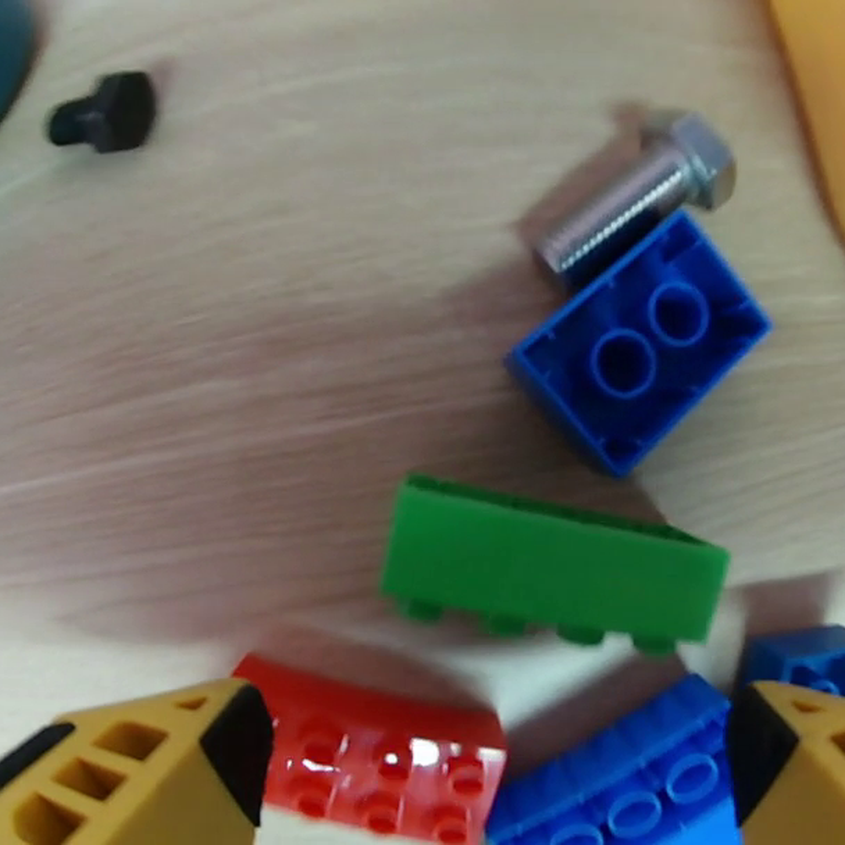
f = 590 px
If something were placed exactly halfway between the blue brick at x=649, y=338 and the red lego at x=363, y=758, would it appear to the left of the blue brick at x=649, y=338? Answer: yes
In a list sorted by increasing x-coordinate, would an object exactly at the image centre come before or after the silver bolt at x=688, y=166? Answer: before
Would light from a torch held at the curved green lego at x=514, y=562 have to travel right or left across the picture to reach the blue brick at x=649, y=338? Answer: right
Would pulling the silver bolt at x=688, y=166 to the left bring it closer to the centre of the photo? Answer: yes
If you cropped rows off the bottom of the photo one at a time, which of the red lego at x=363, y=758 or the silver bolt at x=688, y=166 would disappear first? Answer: the red lego
